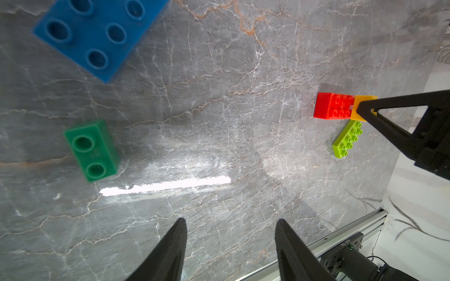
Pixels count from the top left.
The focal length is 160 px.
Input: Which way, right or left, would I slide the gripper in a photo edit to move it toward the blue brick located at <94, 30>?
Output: left
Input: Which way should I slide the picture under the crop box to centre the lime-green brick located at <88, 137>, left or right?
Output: right
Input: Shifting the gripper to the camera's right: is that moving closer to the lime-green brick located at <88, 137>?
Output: no
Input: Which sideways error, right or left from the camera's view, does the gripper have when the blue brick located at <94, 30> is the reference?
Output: right
